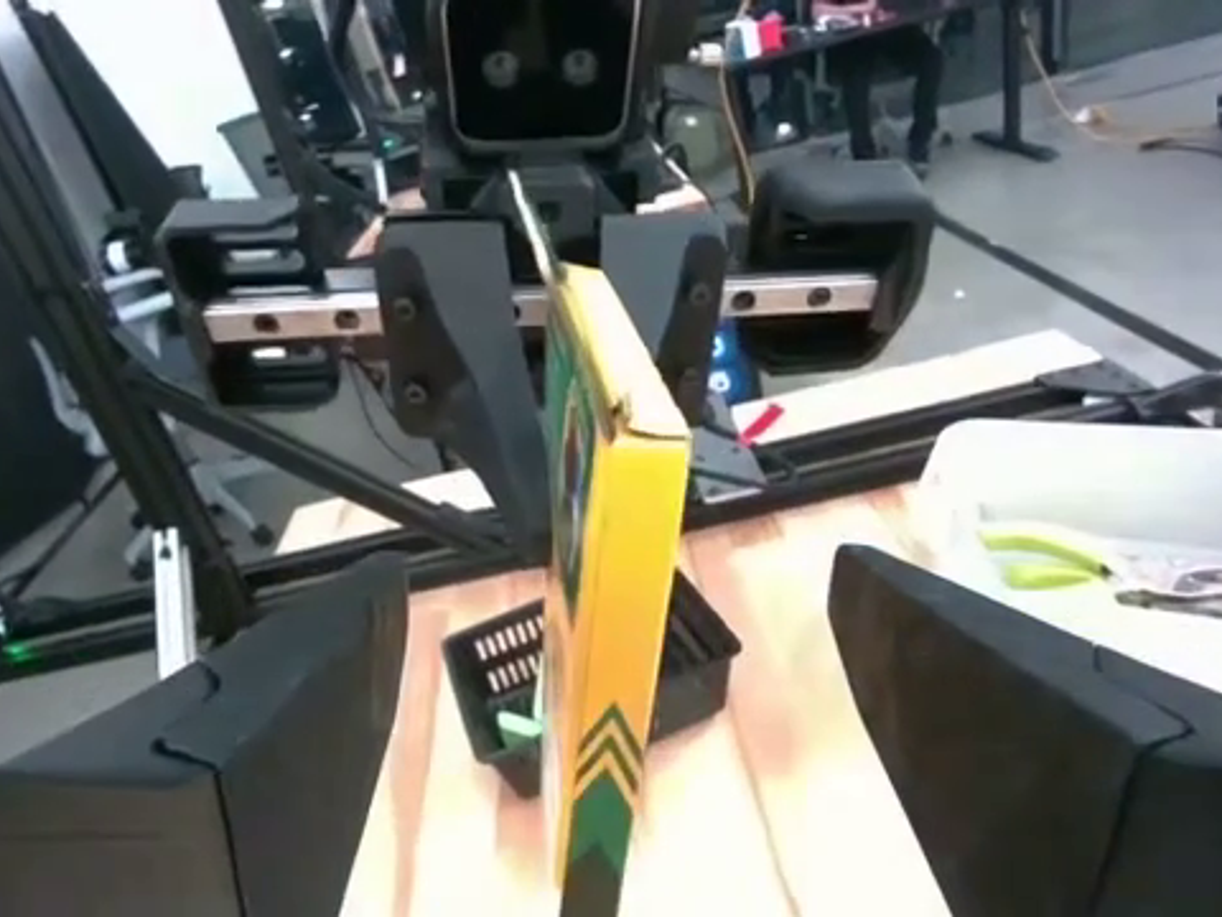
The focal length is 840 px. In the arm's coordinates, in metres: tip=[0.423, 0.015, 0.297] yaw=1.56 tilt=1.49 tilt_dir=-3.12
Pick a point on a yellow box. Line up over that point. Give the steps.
Yellow box: at (617, 429)
Spot straight below the gripper: (638, 597)
Error right in the image ≈ 0.004 m
Error up in the image ≈ -0.009 m (measured in the arm's xy plane; from this camera angle, the point appears above the landing spot)
Image right, in the arm's axes = (cos(yaw), sin(yaw)) = (cos(1.56), sin(1.56)) = (0.011, 1.000)
Image up, in the arm's axes = (-sin(yaw), cos(yaw)) = (-1.000, 0.011)
Move = error right × image right + error up × image up = 0.004 × (0.011, 1.000) + (-0.009) × (-1.000, 0.011) = (0.009, 0.004) m
Target = tip + move = (0.423, 0.015) + (0.009, 0.004) = (0.432, 0.019) m
Distance to move = √(0.009² + 0.004²) = 0.010 m
Already lined up (within 0.02 m)? 0.010 < 0.02, so yes
